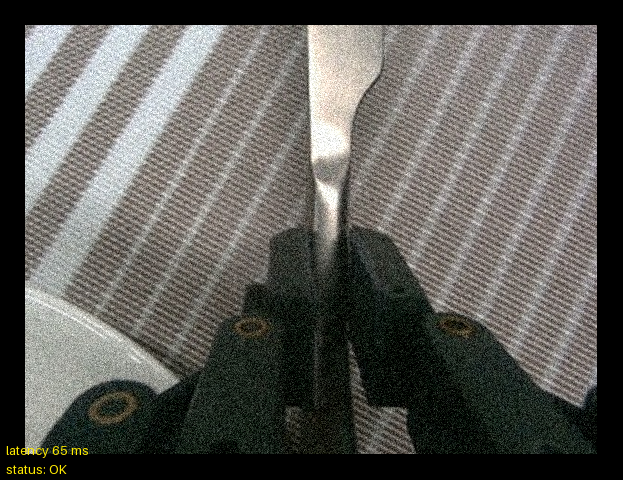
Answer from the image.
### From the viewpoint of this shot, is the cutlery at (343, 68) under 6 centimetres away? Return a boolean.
False

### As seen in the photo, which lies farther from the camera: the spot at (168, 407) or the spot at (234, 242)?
The spot at (234, 242)

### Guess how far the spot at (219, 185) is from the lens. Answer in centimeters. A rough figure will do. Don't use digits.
Thirteen centimetres

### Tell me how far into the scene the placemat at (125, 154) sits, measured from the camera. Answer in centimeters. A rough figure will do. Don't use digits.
Thirteen centimetres

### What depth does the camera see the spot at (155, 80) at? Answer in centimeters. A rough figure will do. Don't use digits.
Thirteen centimetres

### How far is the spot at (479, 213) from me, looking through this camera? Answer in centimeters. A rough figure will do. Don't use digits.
Thirteen centimetres

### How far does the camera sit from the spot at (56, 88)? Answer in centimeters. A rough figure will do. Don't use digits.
Thirteen centimetres

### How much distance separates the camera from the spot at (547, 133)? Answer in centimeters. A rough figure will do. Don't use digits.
Fourteen centimetres

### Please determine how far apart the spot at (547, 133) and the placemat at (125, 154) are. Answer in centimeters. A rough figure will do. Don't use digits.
Fourteen centimetres

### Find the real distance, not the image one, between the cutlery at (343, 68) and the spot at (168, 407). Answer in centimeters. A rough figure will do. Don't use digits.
Eight centimetres

